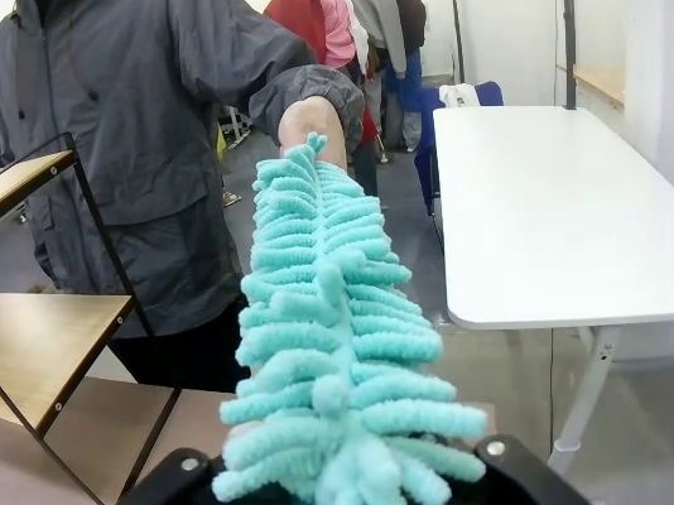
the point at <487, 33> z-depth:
2.970 m
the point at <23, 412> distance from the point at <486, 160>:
1.059 m
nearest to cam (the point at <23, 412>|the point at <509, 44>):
The point at <23, 412>
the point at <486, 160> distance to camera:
1.071 m
